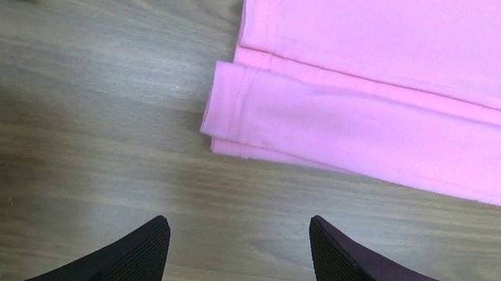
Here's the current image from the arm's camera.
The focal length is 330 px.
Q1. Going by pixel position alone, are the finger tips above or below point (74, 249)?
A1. Above.

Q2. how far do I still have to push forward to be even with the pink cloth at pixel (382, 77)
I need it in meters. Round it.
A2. Approx. 0.11 m.

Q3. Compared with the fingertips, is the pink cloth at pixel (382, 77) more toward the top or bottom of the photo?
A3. Top.

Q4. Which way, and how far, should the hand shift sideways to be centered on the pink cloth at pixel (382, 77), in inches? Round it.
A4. 4 in right.

